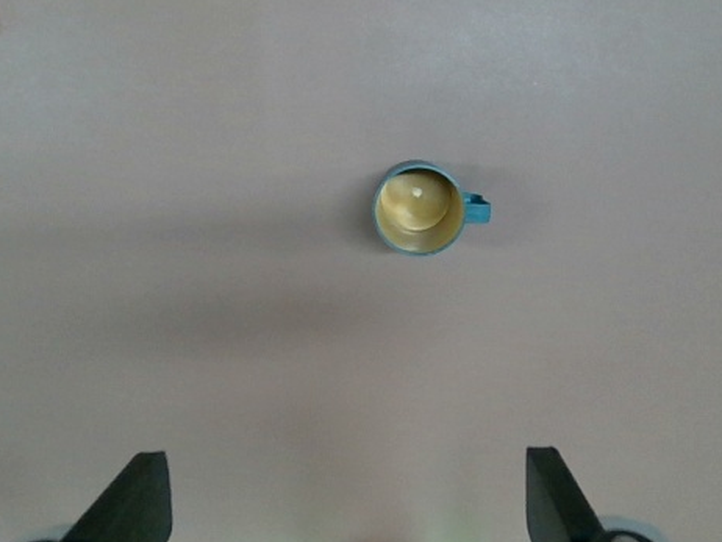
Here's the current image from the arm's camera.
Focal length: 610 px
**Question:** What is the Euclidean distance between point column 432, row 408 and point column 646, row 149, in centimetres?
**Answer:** 36 centimetres

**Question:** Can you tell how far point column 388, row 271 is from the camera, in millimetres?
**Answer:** Roughly 646 millimetres from the viewpoint.

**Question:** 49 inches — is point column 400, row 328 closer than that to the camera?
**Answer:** Yes

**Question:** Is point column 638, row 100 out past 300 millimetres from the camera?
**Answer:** Yes

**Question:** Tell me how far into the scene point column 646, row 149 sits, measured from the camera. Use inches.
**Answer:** I'd say 23 inches.

